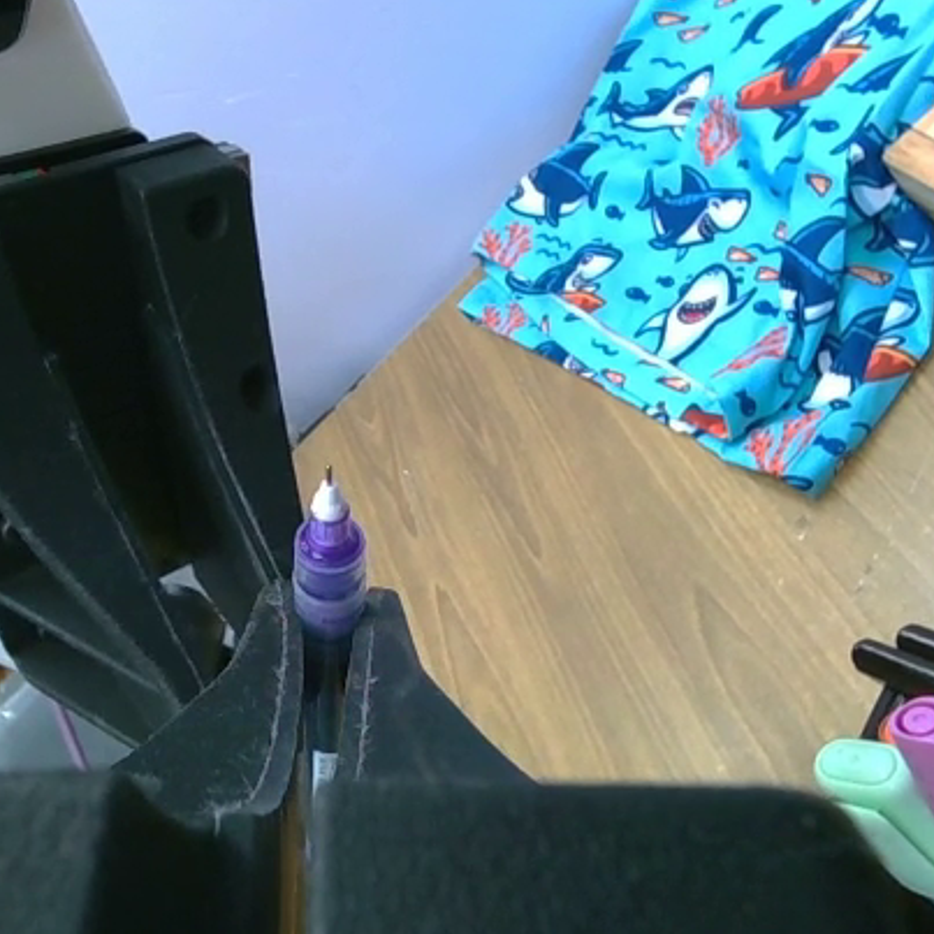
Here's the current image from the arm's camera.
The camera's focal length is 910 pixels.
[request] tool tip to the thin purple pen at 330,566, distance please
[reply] ~1.3 inches
